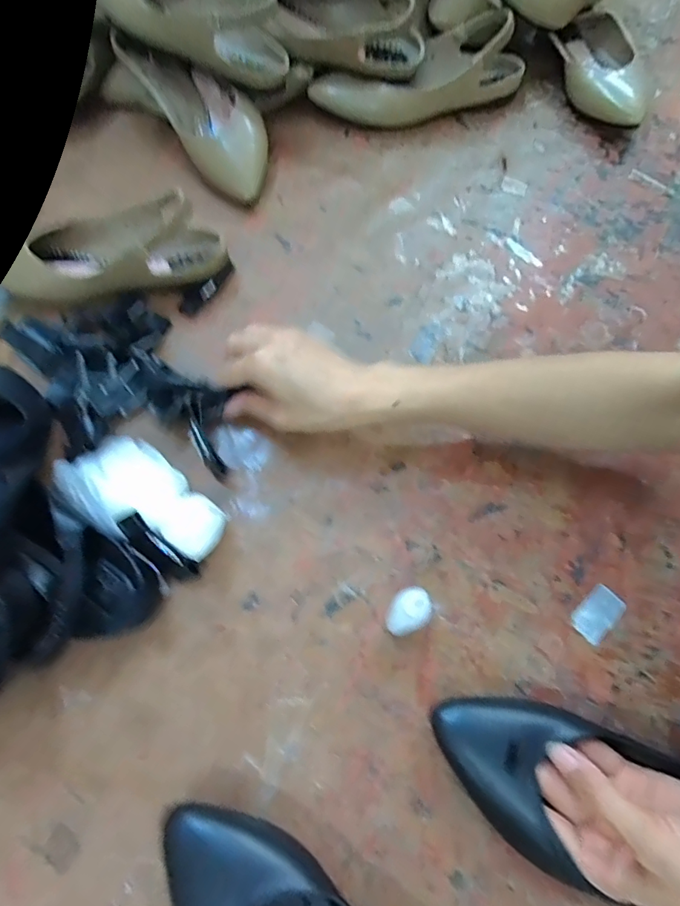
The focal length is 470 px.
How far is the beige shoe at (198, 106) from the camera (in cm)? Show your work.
Opposite edges: (113, 28), (243, 205)
Physical size across the view: about 23.6 cm
Size in pixels = sqrt((243 - 113)^2 + (205 - 28)^2) = 220 px
Depth = focal length * physical size / size in pixels = 470 * 23.6 / 220 = 50.4 cm
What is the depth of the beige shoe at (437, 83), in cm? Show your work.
Opposite edges: (311, 101), (514, 20)
Physical size across the view: about 24.6 cm
Size in pixels = sqrt((514 - 311)^2 + (101 - 20)^2) = 219 px
Depth = focal length * physical size / size in pixels = 470 * 24.6 / 219 = 52.8 cm
